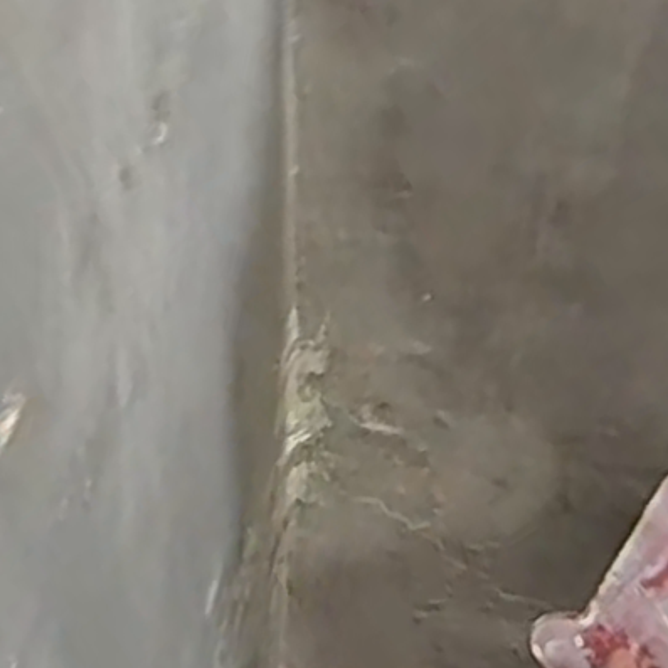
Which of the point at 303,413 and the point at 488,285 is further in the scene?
the point at 303,413

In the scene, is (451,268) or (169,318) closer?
(169,318)

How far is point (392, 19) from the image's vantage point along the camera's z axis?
0.426 m

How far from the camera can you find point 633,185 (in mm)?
457

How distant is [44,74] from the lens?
204 mm

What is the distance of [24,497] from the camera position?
9.00 inches

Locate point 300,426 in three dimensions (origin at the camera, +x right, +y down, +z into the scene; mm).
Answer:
(-18, 51, 629)

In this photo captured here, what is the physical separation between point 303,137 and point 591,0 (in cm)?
13.5

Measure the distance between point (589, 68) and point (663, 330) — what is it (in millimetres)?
148

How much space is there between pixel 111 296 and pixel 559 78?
0.754 ft

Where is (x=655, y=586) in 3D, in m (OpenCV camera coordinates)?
(0.156, 0.122, 0.536)

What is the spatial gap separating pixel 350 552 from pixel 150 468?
40.6 centimetres

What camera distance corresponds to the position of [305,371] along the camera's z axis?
23.15 inches

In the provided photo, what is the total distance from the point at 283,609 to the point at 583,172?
42.4 centimetres

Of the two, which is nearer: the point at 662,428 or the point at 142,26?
the point at 142,26

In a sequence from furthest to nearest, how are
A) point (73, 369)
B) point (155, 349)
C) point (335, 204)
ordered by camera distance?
1. point (335, 204)
2. point (155, 349)
3. point (73, 369)

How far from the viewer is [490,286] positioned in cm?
52.2

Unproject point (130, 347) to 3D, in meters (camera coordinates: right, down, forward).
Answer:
(-0.050, 0.003, 0.287)

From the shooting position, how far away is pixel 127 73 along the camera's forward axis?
0.251m

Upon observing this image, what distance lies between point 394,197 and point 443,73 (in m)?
0.072

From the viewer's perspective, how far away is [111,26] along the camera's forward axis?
0.776 ft

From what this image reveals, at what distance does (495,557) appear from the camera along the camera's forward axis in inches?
27.18

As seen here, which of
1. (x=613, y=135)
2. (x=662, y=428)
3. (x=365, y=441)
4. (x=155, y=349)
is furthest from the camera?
(x=365, y=441)
